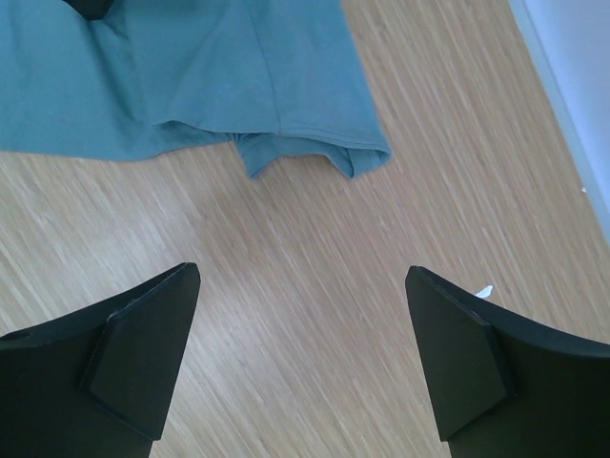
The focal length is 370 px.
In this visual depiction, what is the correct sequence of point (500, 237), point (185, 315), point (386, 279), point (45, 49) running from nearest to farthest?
point (185, 315)
point (45, 49)
point (386, 279)
point (500, 237)

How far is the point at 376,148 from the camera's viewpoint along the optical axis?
1.160 ft

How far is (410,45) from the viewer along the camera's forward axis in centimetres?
39.1

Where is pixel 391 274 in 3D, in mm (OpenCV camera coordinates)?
(89, 48, 392)

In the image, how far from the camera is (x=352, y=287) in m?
0.38

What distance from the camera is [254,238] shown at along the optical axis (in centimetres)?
35.5

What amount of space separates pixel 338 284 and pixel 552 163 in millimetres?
301

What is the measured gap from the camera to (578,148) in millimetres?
452

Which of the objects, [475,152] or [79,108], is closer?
[79,108]

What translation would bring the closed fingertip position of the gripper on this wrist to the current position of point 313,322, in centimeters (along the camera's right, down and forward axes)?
(0.9, 7.6, 22.2)

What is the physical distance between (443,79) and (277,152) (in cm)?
20.4

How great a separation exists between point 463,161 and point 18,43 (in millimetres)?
429

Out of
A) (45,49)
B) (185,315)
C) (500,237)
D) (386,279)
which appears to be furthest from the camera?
(500,237)

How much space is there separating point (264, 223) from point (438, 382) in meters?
0.26

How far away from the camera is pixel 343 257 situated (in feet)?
1.24

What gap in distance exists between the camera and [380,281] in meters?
0.39

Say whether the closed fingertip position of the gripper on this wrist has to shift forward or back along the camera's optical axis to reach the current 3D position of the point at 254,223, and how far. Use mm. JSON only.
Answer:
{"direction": "forward", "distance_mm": 205}

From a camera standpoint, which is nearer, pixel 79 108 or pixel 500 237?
pixel 79 108

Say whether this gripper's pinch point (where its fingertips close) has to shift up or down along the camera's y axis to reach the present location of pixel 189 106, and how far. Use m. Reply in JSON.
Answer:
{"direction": "up", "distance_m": 0.116}

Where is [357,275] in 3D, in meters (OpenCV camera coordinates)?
(0.053, 0.048, 0.382)

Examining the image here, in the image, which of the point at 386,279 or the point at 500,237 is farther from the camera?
the point at 500,237

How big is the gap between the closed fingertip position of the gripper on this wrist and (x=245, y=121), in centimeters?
19.9

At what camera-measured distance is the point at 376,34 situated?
1.249 ft

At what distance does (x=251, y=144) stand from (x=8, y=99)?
198 millimetres

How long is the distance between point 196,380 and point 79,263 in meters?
0.15

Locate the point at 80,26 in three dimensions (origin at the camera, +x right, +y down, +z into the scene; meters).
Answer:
(-0.188, -0.169, 0.308)

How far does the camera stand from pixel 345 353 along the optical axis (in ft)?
1.25
